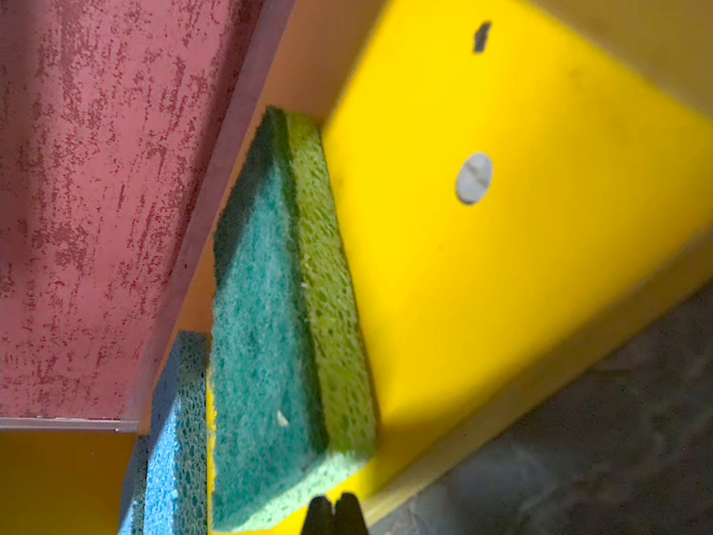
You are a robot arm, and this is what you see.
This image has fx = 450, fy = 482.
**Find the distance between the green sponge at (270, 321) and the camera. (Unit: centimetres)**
12.3 cm

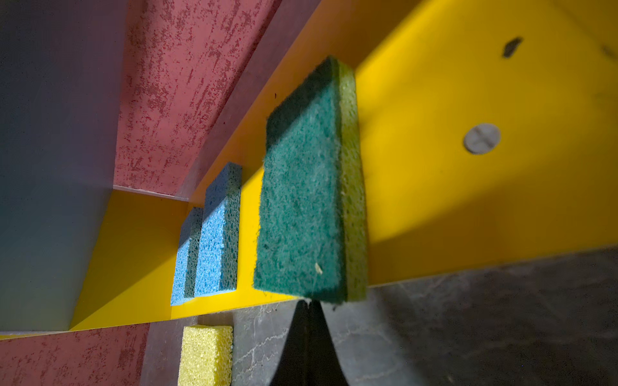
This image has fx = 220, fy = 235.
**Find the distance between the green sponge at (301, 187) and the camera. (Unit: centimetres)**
11.6 cm

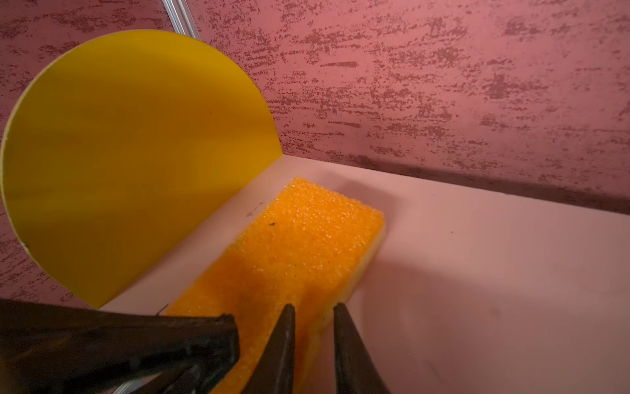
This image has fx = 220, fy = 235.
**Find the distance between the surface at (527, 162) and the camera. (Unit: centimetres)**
26.4 cm

